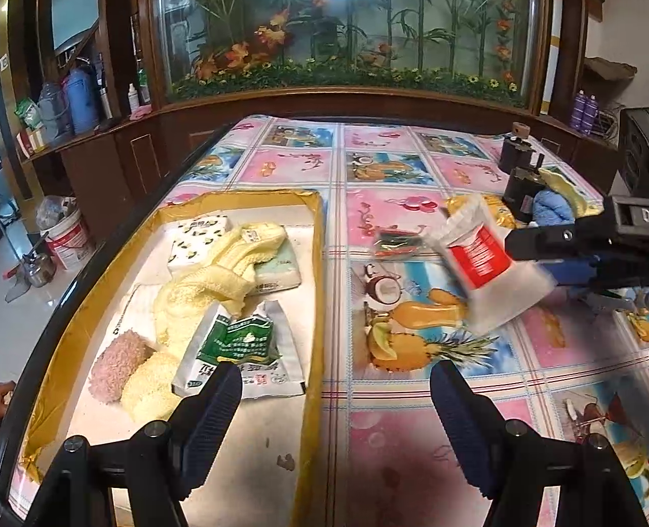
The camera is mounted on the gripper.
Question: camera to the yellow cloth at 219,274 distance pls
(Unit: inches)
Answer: 7.5

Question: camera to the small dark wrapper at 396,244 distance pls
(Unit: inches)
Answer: 10.9

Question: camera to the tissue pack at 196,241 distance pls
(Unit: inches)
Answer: 10.7

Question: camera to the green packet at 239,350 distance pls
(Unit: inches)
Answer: 6.5

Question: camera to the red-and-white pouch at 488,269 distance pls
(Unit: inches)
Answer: 8.5

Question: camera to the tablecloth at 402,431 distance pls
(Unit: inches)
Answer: 6.5

